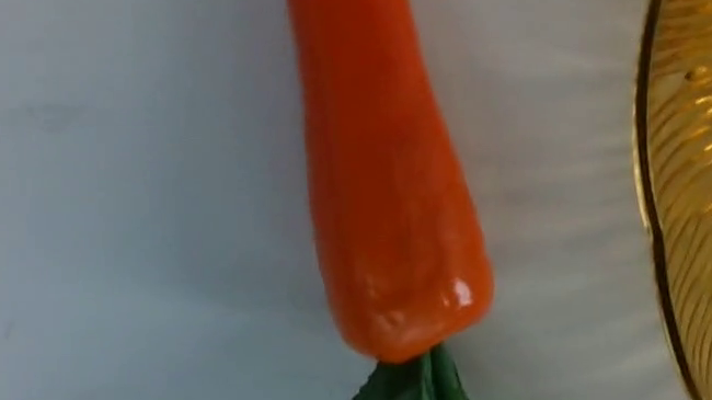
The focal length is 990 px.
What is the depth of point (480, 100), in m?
0.257
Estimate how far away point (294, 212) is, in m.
0.260
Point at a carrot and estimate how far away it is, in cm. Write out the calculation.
Position in the image: (403, 260)
Edge pixels: (306, 156), (443, 120)
Size in the image = √((443 - 306)² + (156 - 120)²) = 142 px
Actual size ≈ 3.3 cm
Distance = focal length · actual size / size in the image = 990 · 3.3 / 142 = 23.0 cm
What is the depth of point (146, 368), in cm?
26.7
